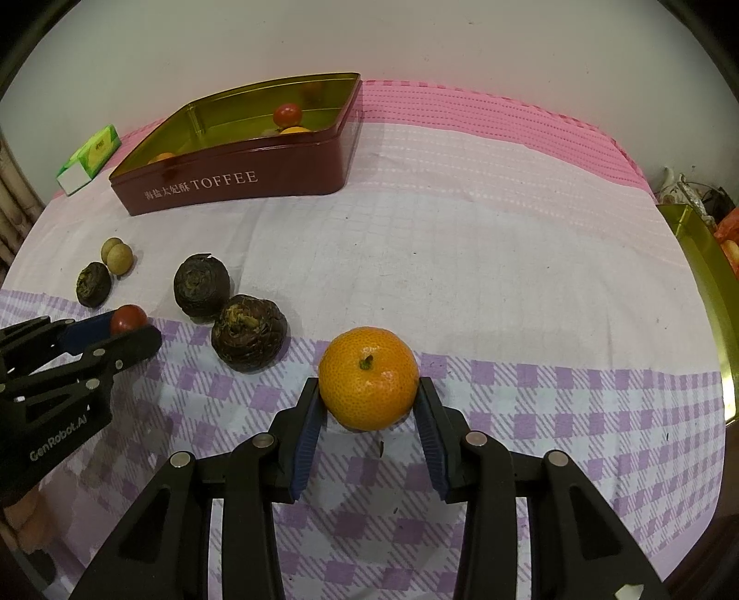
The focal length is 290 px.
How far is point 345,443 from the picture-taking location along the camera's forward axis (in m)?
0.117

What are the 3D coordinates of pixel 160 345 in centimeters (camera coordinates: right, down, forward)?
(-12.4, 1.9, 13.7)

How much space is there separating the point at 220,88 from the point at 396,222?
1.468 feet

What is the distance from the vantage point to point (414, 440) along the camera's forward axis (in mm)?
116

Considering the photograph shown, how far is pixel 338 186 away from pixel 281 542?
219 mm

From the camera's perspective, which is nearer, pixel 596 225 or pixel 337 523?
pixel 337 523

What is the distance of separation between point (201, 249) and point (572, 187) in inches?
13.03

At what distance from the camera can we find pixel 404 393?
0.102m

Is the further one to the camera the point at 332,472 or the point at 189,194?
the point at 189,194

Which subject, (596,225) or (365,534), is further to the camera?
(596,225)

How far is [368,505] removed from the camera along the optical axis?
104 mm

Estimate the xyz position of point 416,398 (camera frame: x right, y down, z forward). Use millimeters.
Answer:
(19, 33, 107)

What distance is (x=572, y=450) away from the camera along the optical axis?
0.352 ft

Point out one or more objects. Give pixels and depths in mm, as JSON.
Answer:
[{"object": "orange mandarin", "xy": [368, 377], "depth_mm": 100}]

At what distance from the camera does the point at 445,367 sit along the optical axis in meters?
0.132

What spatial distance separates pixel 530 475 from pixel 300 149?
0.202 m

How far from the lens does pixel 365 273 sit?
6.22 inches

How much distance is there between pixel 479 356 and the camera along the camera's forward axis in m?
0.134
